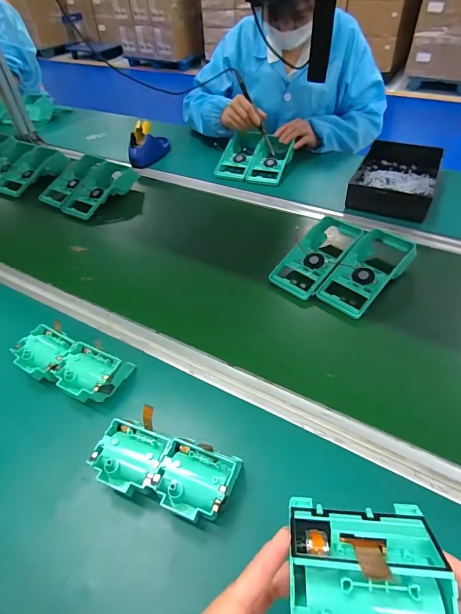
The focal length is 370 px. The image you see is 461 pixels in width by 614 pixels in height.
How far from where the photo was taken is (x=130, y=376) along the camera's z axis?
0.497 meters

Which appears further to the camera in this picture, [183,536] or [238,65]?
[238,65]

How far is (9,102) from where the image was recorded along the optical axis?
1.011 meters

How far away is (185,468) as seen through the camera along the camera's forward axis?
0.376 m

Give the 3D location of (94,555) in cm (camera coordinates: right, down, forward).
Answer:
(-13.7, 25.1, 36.7)

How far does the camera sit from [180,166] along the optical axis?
3.785 ft

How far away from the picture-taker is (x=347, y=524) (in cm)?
19.5

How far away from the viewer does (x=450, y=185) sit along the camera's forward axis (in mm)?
779

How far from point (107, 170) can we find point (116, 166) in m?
0.028

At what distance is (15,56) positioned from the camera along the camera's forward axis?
1.387 m

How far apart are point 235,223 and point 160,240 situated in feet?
0.590

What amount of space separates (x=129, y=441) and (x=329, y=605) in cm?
27.9

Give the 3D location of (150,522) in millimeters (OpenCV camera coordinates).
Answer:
(-85, 229, 387)

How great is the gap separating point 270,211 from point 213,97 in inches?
15.69

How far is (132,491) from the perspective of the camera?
38.4 centimetres

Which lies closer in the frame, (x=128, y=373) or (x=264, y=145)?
(x=128, y=373)

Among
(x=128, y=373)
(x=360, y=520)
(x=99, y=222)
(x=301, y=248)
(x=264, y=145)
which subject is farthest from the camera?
(x=264, y=145)

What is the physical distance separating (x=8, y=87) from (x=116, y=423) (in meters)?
1.032

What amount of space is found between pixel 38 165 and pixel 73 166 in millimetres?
113

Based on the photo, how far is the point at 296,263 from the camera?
63.3cm

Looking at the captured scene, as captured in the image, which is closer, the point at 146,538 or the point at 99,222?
the point at 146,538

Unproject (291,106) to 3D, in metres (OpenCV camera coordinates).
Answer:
(0.170, -0.559, 1.017)

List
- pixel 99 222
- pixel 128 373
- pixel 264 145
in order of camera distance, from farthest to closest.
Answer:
pixel 264 145
pixel 99 222
pixel 128 373
